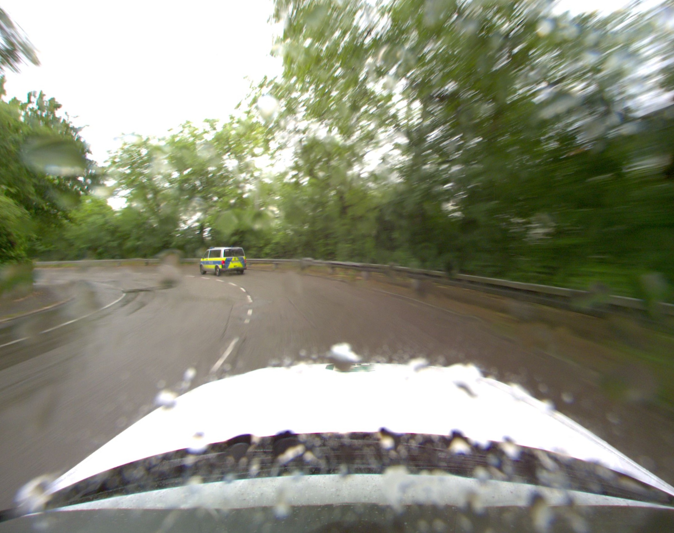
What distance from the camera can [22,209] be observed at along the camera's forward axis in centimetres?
1171

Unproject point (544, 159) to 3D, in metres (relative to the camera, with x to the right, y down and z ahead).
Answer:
(4.85, -2.45, 6.71)

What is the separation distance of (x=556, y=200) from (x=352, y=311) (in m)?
6.10

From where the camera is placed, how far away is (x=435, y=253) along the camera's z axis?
12.0 metres

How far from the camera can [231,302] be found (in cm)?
971

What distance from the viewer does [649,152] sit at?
516 centimetres

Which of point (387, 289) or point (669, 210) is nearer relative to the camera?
point (669, 210)

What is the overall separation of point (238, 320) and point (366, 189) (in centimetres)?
1633

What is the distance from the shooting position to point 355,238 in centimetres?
1842

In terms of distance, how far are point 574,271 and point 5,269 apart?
19655 millimetres

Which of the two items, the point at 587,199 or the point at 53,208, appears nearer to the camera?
the point at 587,199

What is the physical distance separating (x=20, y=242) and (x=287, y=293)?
43.9 feet

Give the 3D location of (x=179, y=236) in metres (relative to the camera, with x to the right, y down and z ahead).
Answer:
(-16.55, -3.13, 31.82)

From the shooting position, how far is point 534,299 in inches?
186

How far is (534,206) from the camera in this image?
770 cm

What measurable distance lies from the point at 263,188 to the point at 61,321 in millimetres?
25717

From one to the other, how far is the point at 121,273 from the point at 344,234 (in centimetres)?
2242

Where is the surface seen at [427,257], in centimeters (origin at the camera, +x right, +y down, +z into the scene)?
(362, -38, 1188)

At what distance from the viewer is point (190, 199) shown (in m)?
31.0

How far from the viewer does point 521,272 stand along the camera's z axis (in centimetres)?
760

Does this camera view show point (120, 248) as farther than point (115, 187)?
Yes

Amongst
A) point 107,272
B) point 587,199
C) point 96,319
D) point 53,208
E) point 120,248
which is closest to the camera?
point 587,199

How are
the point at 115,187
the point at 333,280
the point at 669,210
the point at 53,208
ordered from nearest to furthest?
the point at 669,210 → the point at 333,280 → the point at 53,208 → the point at 115,187
